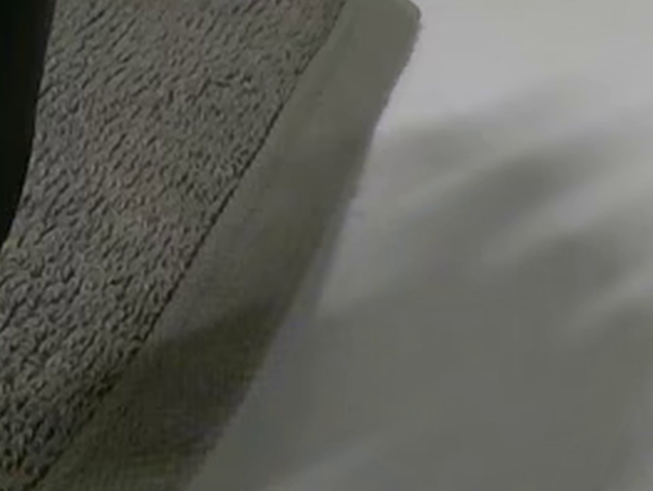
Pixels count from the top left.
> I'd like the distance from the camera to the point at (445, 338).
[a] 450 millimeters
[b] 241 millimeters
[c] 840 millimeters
[b] 241 millimeters
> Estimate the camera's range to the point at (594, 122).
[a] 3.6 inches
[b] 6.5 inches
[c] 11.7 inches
[c] 11.7 inches
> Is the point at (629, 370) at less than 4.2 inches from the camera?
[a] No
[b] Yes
[a] No
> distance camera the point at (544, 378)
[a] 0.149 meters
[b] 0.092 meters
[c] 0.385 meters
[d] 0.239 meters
[d] 0.239 meters
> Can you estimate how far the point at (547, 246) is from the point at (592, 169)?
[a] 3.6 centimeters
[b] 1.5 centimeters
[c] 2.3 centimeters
[a] 3.6 centimeters
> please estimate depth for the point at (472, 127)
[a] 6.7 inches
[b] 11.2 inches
[b] 11.2 inches
